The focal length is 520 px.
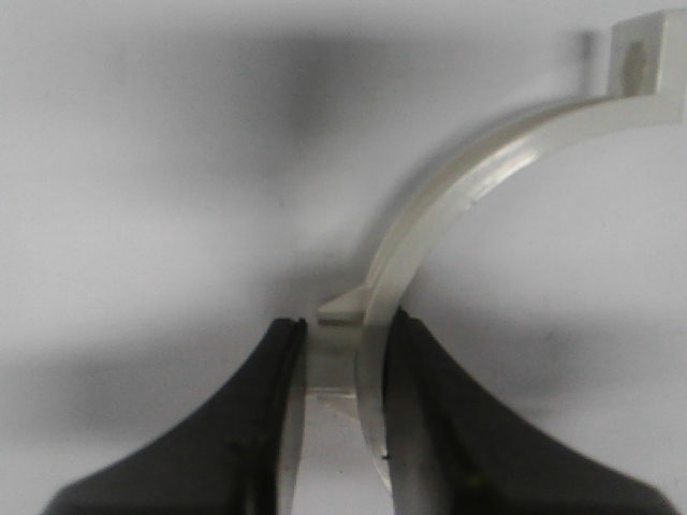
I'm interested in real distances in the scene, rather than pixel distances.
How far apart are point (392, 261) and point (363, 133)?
0.03 meters

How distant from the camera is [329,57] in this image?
12.1 centimetres

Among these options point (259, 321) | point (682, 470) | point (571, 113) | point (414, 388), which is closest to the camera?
point (414, 388)

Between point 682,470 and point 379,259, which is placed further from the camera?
point 682,470

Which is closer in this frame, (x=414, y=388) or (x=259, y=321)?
(x=414, y=388)

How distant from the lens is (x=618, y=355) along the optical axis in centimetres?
15.0

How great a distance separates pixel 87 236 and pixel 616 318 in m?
0.14

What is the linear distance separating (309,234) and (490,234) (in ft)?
0.15

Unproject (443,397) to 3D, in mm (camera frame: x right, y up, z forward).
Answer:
(16, -26, 83)

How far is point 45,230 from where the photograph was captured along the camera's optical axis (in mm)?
121

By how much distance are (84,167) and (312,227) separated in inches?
2.11

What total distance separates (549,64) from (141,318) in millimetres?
117

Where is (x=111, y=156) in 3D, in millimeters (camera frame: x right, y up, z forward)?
(-53, 18, 120)

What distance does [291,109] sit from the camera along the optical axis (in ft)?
0.40

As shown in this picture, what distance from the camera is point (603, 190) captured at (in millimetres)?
139

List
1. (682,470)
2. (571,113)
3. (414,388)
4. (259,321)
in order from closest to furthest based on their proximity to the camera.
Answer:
(414,388)
(571,113)
(259,321)
(682,470)

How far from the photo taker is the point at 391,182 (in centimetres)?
13.0

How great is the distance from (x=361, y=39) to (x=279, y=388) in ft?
0.26

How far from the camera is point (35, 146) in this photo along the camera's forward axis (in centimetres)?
11.7

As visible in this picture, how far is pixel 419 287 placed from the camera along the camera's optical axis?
0.14 metres

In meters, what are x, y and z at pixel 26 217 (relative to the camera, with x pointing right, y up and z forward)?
(-0.072, 0.004, 0.120)

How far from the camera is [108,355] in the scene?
0.423 feet

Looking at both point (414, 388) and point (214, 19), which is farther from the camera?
point (214, 19)
